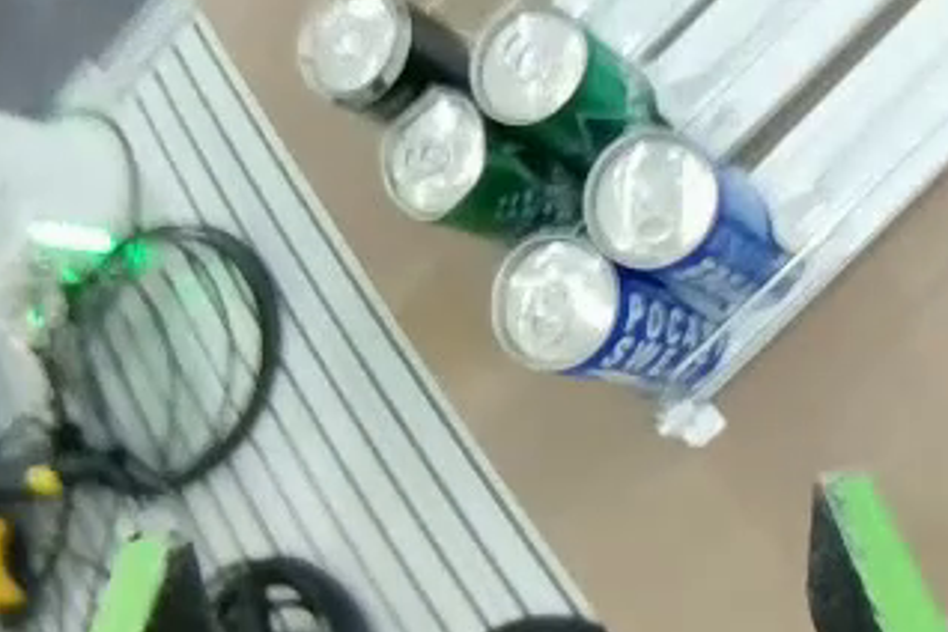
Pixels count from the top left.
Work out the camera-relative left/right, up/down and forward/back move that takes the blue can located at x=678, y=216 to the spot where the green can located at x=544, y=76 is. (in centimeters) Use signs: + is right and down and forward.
(-4.9, -5.5, 3.4)
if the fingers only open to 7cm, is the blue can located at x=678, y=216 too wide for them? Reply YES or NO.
NO.
